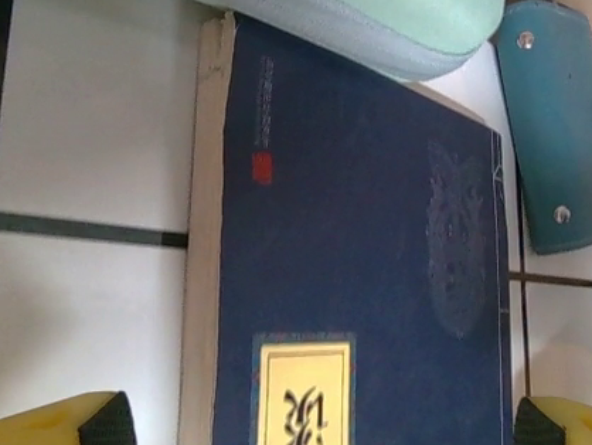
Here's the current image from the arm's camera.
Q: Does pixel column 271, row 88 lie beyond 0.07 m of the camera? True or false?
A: true
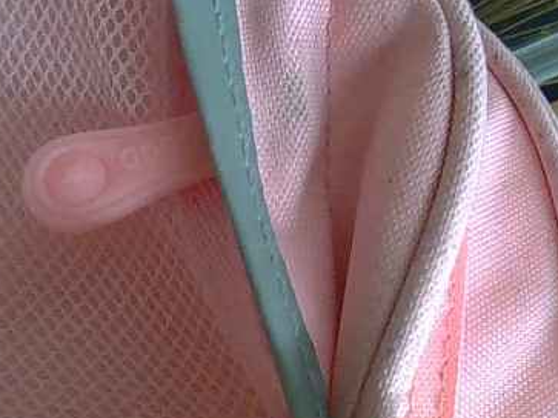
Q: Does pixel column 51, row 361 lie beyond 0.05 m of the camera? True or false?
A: true
